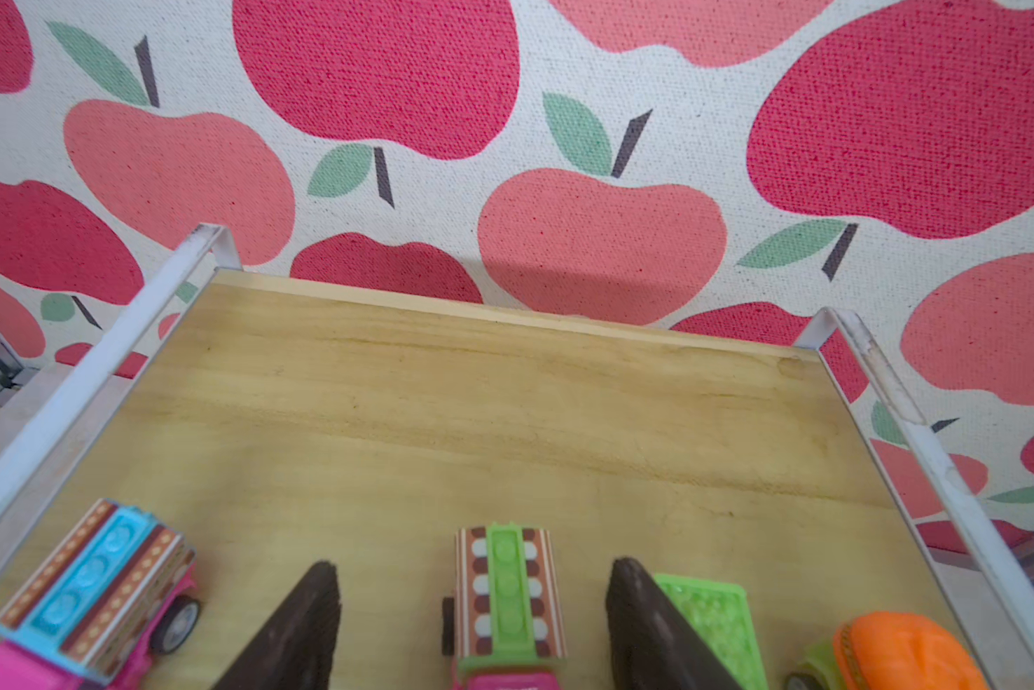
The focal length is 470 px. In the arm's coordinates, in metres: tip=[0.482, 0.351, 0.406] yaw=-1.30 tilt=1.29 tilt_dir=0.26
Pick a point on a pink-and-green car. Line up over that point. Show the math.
Pink-and-green car: at (506, 641)
Spot straight below the gripper: (461, 619)
Offset right in the picture ≈ 0.010 m
Offset up in the picture ≈ -0.004 m
Picture right, in the arm's axes = (cos(yaw), sin(yaw)) = (cos(-1.30), sin(-1.30)) = (0.267, -0.964)
Picture up, in the arm's axes = (-sin(yaw), cos(yaw)) = (0.964, 0.267)
Move = offset right × picture right + offset up × picture up = 0.010 × (0.267, -0.964) + (-0.004) × (0.964, 0.267) = (-0.001, -0.011) m
New position = tip + move = (0.482, 0.351) + (-0.001, -0.011) = (0.481, 0.340) m
Distance to move = √((-0.001)² + (-0.011)²) = 0.011 m
Already lined up (within 0.02 m)? 0.011 < 0.02, so yes
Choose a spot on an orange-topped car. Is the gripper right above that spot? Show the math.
Orange-topped car: at (915, 687)
Spot straight below the gripper: (461, 619)
Offset right in the picture ≈ 0.099 m
Offset up in the picture ≈ -0.012 m
Picture right, in the arm's axes = (cos(yaw), sin(yaw)) = (cos(-1.30), sin(-1.30)) = (0.267, -0.964)
Picture up, in the arm's axes = (-sin(yaw), cos(yaw)) = (0.964, 0.267)
Move = offset right × picture right + offset up × picture up = 0.099 × (0.267, -0.964) + (-0.012) × (0.964, 0.267) = (0.015, -0.099) m
New position = tip + move = (0.482, 0.351) + (0.015, -0.099) = (0.497, 0.252) m
Distance to move = √(0.015² + (-0.099)²) = 0.100 m
Lined up (within 0.02 m)? 0.100 ≥ 0.02, so no
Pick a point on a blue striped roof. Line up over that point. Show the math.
Blue striped roof: at (92, 613)
Spot straight below the gripper: (461, 619)
Offset right in the picture ≈ -0.081 m
Offset up in the picture ≈ 0.000 m
Picture right, in the arm's axes = (cos(yaw), sin(yaw)) = (cos(-1.30), sin(-1.30)) = (0.267, -0.964)
Picture up, in the arm's axes = (-sin(yaw), cos(yaw)) = (0.964, 0.267)
Move = offset right × picture right + offset up × picture up = -0.081 × (0.267, -0.964) + 0.000 × (0.964, 0.267) = (-0.022, 0.078) m
New position = tip + move = (0.482, 0.351) + (-0.022, 0.078) = (0.460, 0.429) m
Distance to move = √((-0.022)² + 0.078²) = 0.081 m
Already lined up (within 0.02 m)? 0.081 ≥ 0.02, so no
